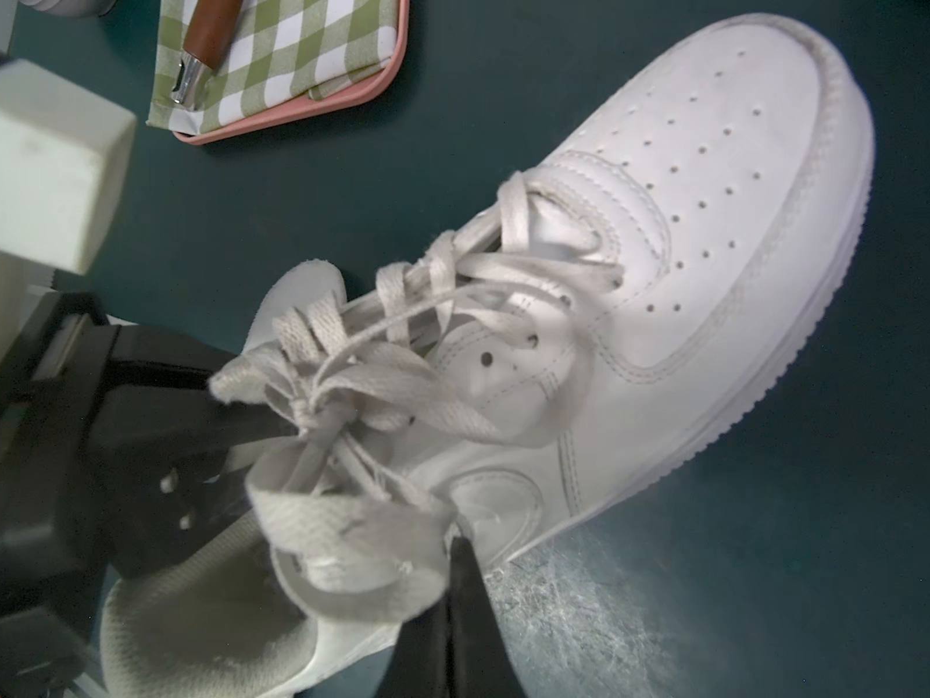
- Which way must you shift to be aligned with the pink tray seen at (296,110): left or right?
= left
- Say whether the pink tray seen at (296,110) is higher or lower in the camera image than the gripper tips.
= Higher
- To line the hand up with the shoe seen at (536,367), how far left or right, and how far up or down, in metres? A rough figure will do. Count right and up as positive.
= [+0.03, +0.03]
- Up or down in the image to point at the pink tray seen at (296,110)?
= up
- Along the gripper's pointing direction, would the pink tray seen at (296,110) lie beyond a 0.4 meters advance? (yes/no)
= No
